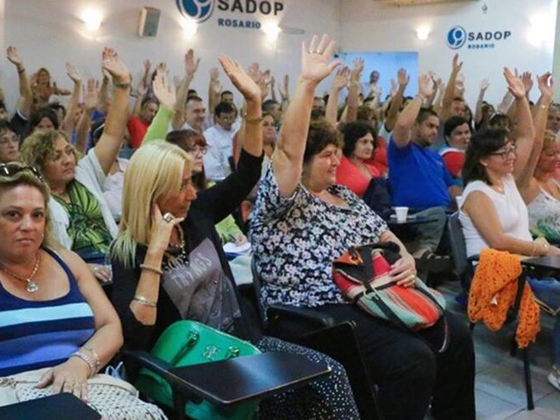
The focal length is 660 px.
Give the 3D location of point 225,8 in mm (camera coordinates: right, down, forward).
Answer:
(-864, -3182, 10360)

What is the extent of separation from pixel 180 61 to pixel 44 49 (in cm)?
210

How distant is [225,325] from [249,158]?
0.71 metres

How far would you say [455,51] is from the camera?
10461 millimetres

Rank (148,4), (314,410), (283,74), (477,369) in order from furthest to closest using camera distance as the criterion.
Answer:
1. (283,74)
2. (148,4)
3. (477,369)
4. (314,410)

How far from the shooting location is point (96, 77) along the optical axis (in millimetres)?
8909

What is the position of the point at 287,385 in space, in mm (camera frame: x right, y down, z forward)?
(19, 446, 1669)

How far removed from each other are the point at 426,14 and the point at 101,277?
9.42 m

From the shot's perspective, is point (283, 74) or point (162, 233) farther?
point (283, 74)

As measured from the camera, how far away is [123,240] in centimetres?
224

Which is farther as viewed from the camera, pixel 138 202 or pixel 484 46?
pixel 484 46

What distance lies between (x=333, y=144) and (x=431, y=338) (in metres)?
0.92

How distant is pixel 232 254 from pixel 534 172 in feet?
7.26

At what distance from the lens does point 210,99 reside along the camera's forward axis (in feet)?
29.5

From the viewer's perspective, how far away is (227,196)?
2.64m

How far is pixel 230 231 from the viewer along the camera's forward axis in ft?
12.3

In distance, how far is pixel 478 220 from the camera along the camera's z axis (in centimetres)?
356

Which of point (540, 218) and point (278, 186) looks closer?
point (278, 186)

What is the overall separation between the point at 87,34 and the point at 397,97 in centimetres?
444

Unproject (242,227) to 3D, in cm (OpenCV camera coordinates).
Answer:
(-24, 11, 410)

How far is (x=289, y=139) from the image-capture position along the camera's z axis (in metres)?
2.62

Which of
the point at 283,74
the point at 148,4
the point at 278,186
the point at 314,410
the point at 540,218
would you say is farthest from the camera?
the point at 283,74

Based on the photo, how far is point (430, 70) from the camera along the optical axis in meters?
10.7
